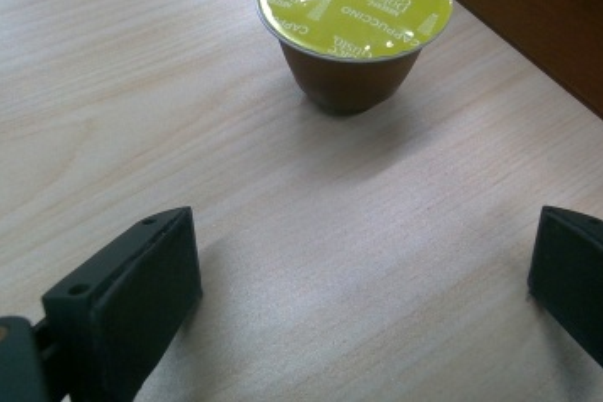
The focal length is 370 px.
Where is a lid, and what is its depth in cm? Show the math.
Position in the image: (343, 27)
Opposite edges: (267, 28), (443, 28)
Span in the image = 443 - 267 = 176 px
Actual span ≈ 4.8 cm
Depth = focal length · actual span / span in the image = 370 · 4.8 / 176 = 10.1 cm
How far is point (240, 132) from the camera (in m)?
0.129
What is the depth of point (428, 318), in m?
0.101
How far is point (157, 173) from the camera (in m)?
0.121
